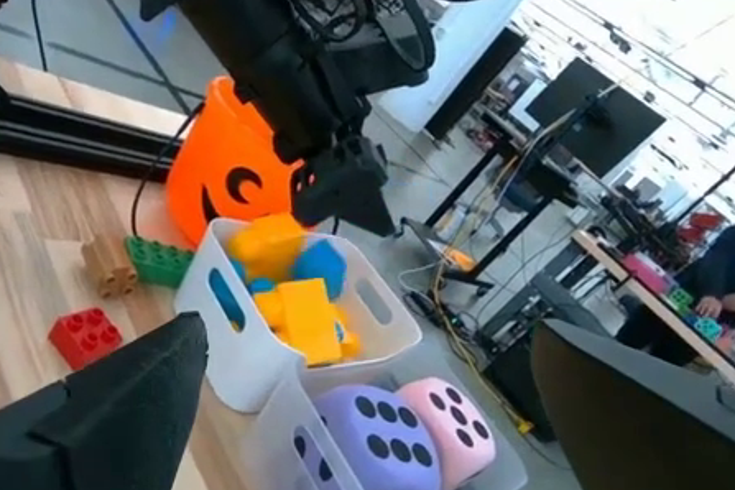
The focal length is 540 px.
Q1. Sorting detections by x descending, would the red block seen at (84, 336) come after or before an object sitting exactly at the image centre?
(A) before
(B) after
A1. (B) after

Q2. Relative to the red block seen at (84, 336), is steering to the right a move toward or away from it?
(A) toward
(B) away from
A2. (B) away from

